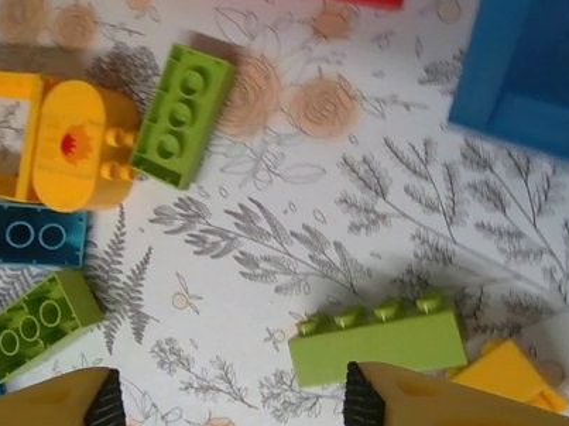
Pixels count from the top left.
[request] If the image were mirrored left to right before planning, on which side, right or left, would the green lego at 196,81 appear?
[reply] right
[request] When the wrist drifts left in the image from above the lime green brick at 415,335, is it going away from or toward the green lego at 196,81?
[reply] toward
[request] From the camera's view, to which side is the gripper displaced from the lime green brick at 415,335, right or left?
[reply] left
